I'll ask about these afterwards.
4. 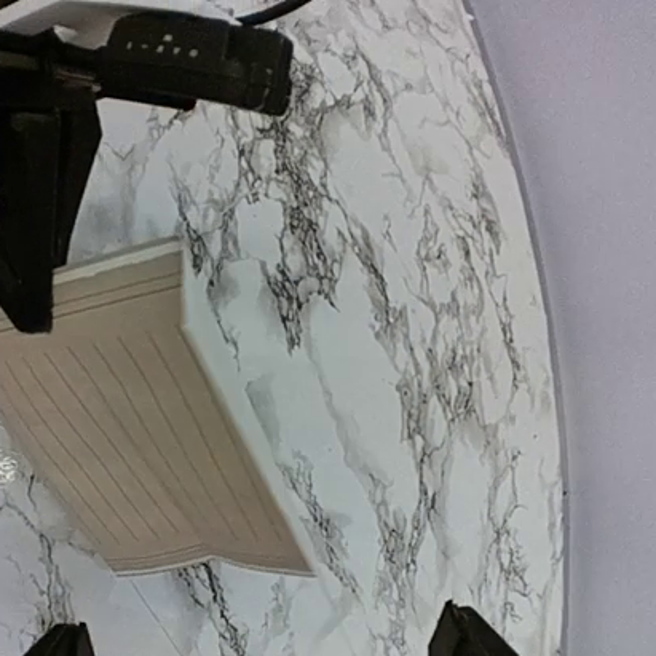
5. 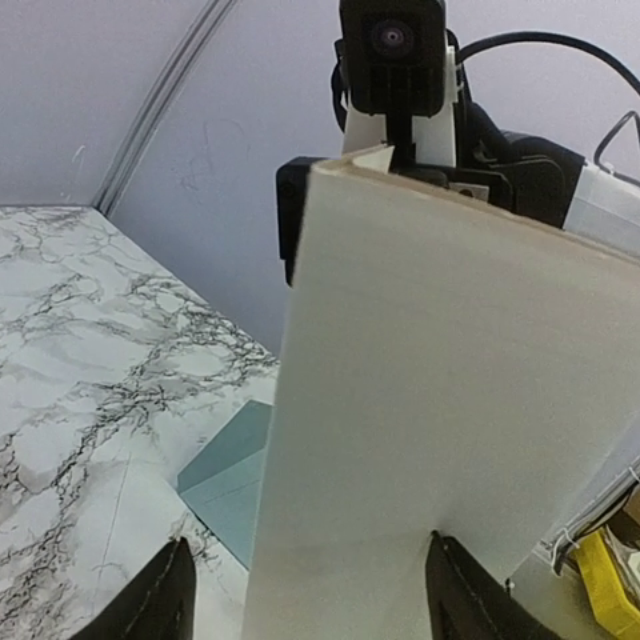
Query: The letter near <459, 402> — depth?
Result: 8.1 centimeters
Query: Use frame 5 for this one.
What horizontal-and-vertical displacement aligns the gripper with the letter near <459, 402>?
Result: Right: 2.8 centimeters, then up: 4.1 centimeters
